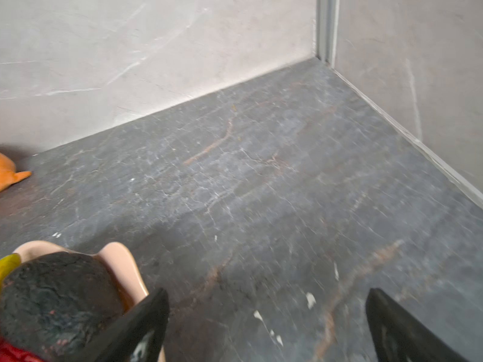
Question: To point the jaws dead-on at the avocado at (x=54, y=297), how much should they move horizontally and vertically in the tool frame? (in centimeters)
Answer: It's 14.0 centimeters left and 3.2 centimeters down.

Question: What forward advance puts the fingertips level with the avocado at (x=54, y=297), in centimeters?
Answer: Still 2.1 centimeters.

